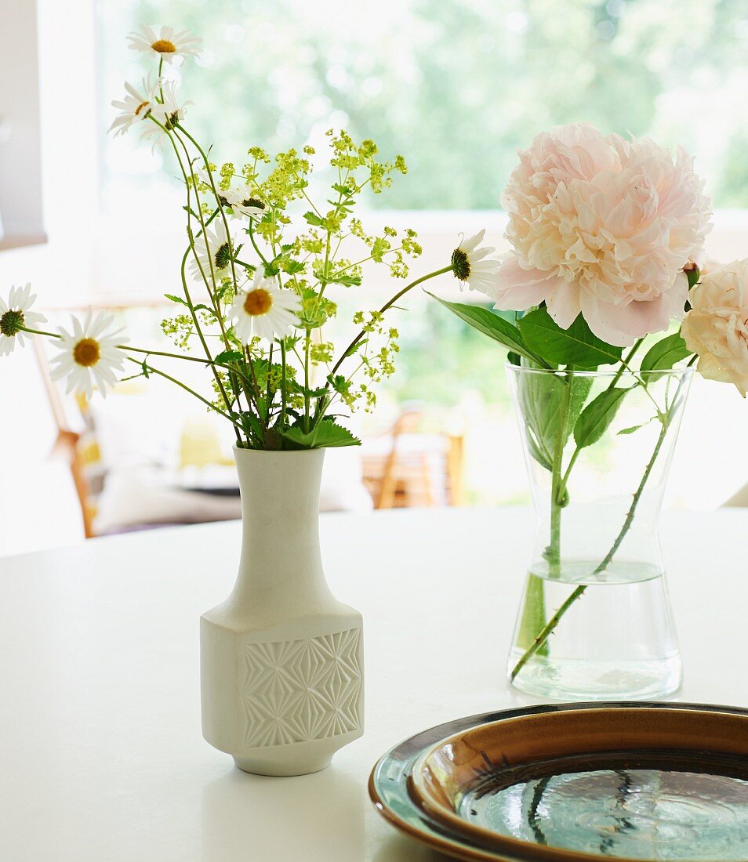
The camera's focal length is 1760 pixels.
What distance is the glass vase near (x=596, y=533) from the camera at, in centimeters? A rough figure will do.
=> It's about 111 cm away.
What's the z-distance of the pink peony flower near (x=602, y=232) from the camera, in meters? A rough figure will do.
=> Depth: 1.01 m.
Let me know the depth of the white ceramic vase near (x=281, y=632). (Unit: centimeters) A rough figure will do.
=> The camera is 98 cm from the white ceramic vase near (x=281, y=632).
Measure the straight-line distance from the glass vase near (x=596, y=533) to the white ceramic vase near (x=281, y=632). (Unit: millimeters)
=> Approximately 233 mm.
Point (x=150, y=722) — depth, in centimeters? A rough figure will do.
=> I'd estimate 110 cm.
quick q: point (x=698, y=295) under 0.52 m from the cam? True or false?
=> false
